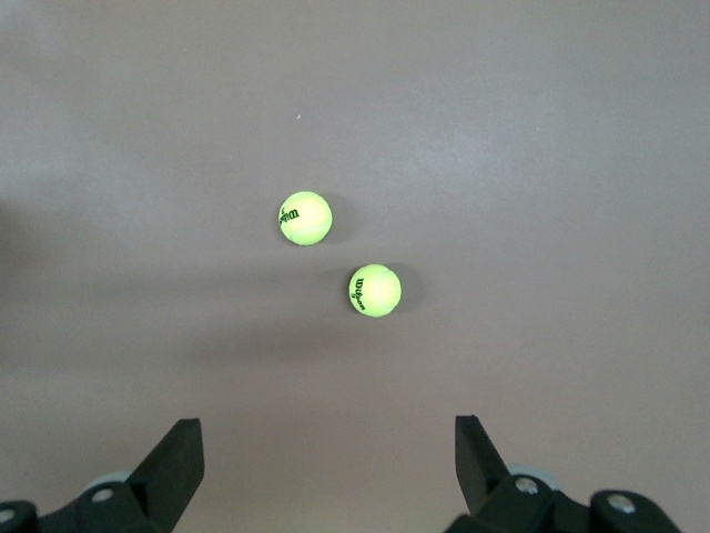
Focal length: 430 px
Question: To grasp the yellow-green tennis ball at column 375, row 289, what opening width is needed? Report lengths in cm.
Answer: 6.5 cm

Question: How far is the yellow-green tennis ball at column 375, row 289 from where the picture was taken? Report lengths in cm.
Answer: 53.7 cm

